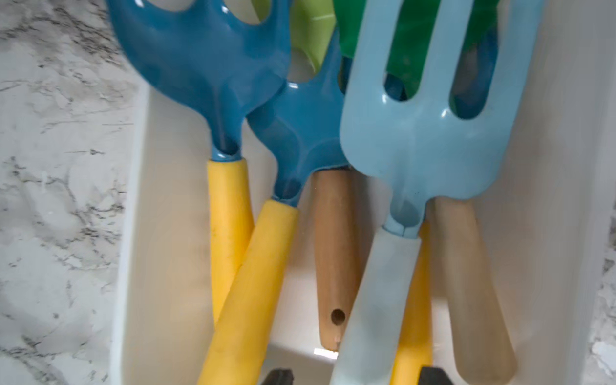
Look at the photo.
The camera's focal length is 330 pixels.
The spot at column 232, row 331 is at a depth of 13 cm.
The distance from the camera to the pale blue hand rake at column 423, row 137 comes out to 11 cm.
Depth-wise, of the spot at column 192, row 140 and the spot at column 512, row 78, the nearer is the spot at column 512, row 78.
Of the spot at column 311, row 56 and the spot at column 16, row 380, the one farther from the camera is the spot at column 16, row 380.
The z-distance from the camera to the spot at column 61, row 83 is 25 cm.
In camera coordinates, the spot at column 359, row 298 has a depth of 11 cm.
